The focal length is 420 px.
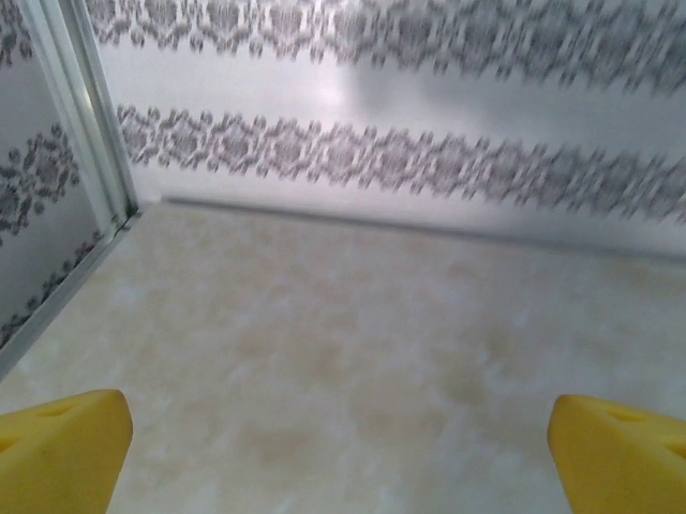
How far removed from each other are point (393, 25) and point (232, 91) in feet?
0.575

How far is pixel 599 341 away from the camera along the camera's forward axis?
1.232 ft

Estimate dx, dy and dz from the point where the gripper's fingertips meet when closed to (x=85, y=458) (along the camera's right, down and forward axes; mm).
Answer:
(-49, 4, -14)

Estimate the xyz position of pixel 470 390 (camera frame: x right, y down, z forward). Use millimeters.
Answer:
(105, 102, 330)

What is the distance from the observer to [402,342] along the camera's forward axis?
0.364m

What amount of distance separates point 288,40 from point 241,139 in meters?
0.119

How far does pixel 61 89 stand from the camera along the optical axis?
1.384ft

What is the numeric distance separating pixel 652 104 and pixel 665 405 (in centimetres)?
27.7

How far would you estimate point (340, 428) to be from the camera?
0.301 m

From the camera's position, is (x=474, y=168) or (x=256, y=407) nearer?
(x=256, y=407)

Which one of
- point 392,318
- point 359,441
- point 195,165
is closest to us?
point 359,441

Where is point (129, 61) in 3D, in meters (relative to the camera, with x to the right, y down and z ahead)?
(-0.214, -0.206, 0.431)

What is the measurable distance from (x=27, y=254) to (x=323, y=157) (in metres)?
0.315

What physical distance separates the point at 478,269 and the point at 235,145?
0.300 meters

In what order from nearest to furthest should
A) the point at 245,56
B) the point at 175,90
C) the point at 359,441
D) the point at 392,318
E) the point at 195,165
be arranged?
1. the point at 359,441
2. the point at 392,318
3. the point at 245,56
4. the point at 175,90
5. the point at 195,165

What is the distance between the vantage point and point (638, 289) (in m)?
0.431

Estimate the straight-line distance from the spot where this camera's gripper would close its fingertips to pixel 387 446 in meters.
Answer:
0.223

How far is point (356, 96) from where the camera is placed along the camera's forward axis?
1.405 ft

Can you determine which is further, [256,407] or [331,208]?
[331,208]

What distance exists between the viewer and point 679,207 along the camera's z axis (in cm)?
45.8

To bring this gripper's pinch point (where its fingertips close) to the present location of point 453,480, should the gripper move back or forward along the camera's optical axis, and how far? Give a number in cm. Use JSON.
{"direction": "forward", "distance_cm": 18.3}

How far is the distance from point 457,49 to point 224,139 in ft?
0.851

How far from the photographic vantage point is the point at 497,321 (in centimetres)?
38.8

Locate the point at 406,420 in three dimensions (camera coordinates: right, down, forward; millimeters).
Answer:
(52, 117, 308)

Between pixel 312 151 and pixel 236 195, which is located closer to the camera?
pixel 312 151

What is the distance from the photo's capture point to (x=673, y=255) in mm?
487

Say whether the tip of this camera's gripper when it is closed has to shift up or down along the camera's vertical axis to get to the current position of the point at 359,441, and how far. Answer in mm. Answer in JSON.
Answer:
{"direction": "down", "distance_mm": 93}
